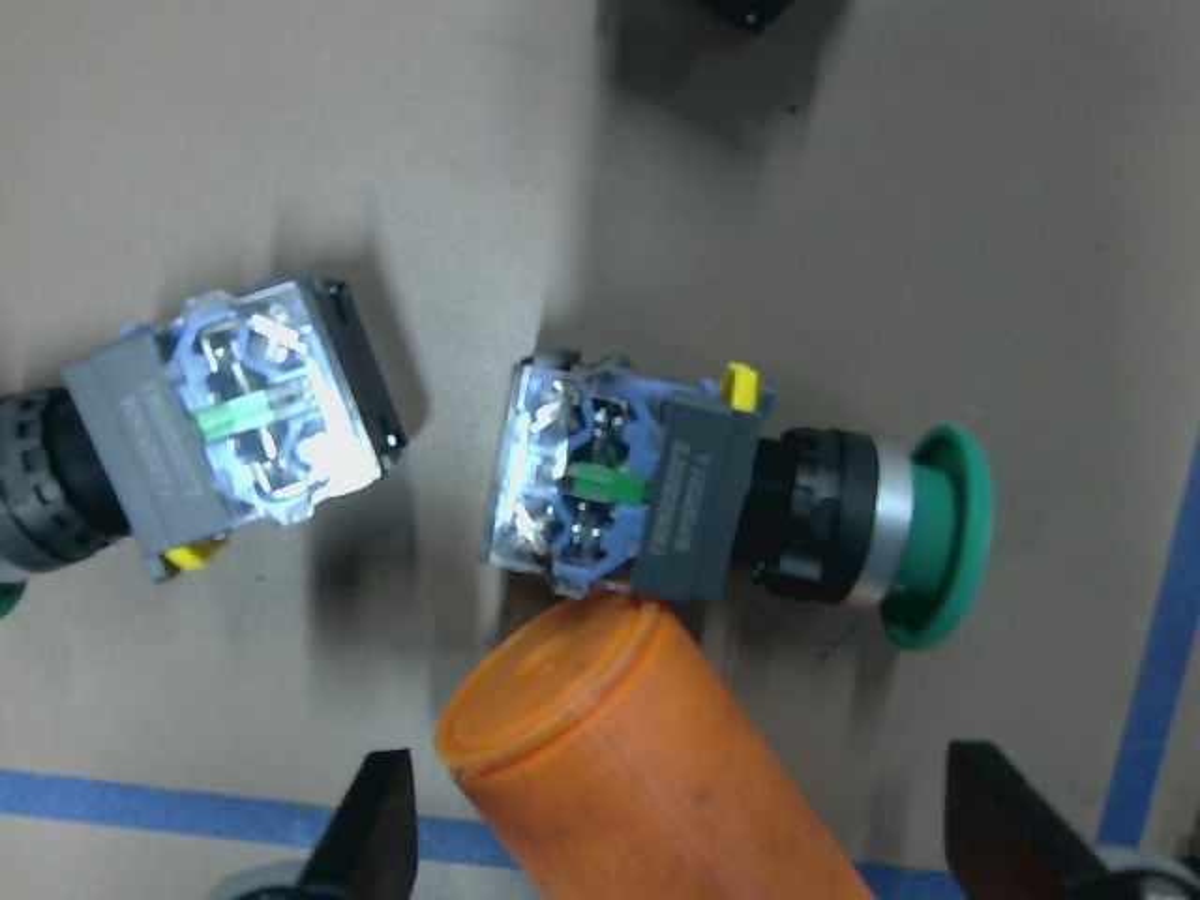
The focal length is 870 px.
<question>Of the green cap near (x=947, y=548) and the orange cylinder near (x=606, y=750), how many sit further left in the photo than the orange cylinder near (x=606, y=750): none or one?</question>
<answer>none</answer>
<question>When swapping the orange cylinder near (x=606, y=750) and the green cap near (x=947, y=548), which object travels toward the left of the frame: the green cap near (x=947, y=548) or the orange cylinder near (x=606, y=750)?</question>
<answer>the green cap</answer>
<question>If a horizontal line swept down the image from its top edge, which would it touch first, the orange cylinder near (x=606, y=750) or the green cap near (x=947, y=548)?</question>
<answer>the green cap</answer>
